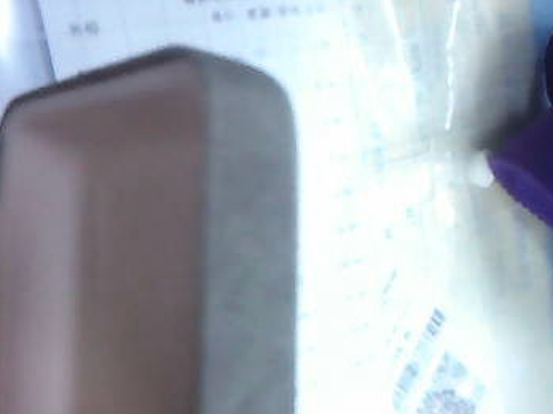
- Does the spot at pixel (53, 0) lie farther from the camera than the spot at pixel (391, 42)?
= no
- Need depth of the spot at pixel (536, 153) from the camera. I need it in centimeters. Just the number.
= 20.9
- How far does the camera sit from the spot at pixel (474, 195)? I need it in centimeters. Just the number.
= 23.8
